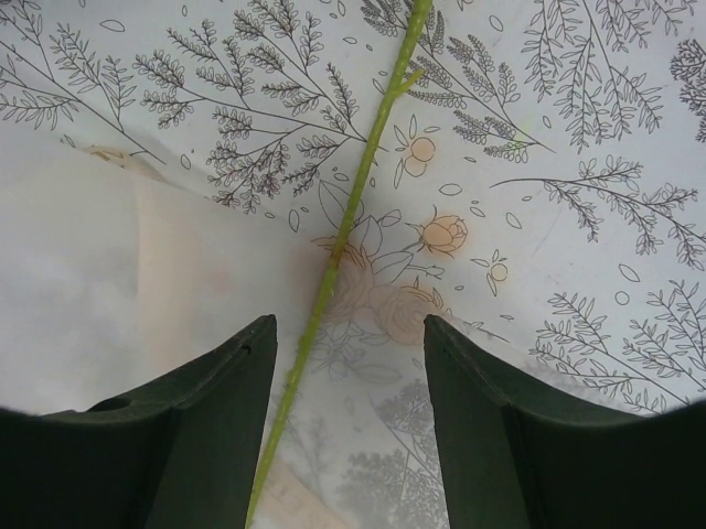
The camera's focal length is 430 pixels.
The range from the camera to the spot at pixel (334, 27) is 7.4 inches.
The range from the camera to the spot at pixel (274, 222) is 7.7 inches.
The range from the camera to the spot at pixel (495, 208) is 7.5 inches.
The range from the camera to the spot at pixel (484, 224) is 7.5 inches.
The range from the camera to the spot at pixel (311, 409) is 8.0 inches.
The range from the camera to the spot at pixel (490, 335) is 7.7 inches.
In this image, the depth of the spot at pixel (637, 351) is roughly 7.5 inches.
